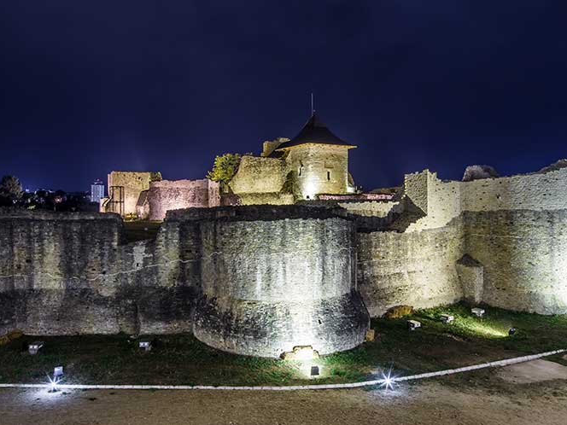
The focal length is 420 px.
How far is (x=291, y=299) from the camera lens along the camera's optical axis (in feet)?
44.7

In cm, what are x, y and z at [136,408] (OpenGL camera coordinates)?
(-363, -482, -1011)

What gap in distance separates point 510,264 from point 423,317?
5.65m

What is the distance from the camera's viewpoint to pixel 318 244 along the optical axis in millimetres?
13947

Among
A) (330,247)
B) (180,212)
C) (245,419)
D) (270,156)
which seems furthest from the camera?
(270,156)

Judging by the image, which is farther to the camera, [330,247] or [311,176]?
[311,176]

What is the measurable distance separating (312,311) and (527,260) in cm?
1255

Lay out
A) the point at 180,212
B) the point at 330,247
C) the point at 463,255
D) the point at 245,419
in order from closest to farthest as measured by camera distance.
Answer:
the point at 245,419 → the point at 330,247 → the point at 180,212 → the point at 463,255

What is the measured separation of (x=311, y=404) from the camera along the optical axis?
10.5m

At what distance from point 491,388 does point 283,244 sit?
727 cm

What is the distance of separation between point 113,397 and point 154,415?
66.0 inches

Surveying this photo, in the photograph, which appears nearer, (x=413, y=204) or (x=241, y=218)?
(x=241, y=218)

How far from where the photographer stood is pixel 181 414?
32.3ft

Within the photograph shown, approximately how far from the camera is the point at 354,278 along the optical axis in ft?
54.1

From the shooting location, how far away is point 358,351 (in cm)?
1407

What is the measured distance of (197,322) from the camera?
14845 mm

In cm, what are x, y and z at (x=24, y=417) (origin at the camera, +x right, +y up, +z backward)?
(-611, -484, -961)

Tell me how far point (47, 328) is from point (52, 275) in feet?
6.56

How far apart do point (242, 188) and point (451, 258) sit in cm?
1459

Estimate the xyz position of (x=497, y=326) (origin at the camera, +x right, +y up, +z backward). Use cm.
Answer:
(930, -496, -1836)

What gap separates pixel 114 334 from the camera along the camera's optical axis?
1534 centimetres

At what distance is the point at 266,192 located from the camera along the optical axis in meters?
29.6
